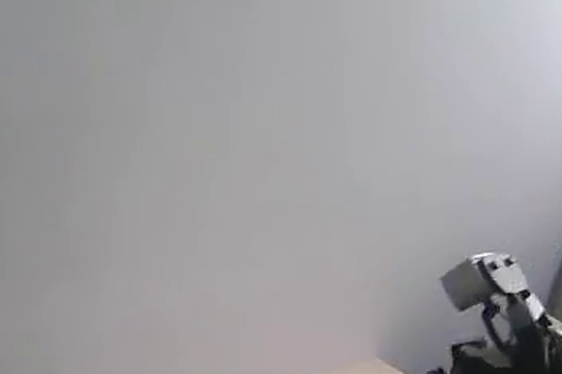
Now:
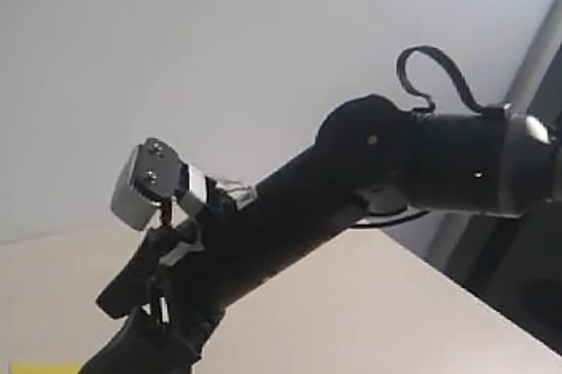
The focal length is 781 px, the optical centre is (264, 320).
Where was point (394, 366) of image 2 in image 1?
out of view
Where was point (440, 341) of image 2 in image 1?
out of view
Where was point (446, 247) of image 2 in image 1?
out of view
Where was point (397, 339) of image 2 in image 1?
out of view
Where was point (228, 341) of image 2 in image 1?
out of view
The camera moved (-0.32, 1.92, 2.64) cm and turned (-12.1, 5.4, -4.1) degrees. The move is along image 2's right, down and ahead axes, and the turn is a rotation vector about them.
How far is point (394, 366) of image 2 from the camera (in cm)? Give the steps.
Match in image 1: out of view, so can't triangulate
Depth ≈ 84.3 cm
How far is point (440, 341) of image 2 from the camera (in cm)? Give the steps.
Match in image 1: out of view, so can't triangulate
Depth ≈ 91.2 cm
